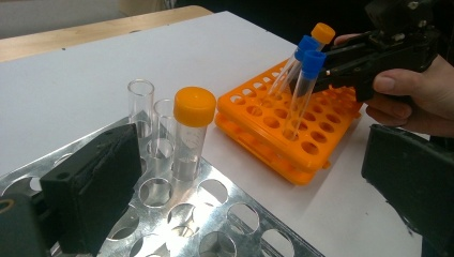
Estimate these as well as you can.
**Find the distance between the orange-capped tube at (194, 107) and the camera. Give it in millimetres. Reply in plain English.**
The distance between the lens and the orange-capped tube at (194, 107) is 110 millimetres.

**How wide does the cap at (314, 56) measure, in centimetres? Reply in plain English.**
The estimated width of the cap at (314, 56) is 1.4 centimetres.

